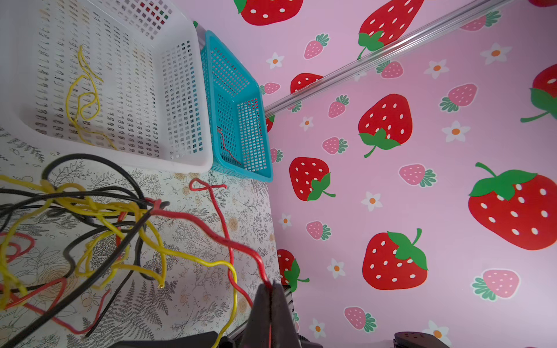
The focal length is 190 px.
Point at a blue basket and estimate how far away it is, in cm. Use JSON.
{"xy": [235, 102], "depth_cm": 71.2}
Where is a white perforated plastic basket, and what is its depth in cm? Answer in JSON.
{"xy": [136, 36], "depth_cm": 41.9}
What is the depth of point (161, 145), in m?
0.412
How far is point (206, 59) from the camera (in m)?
0.467
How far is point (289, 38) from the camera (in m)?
0.616
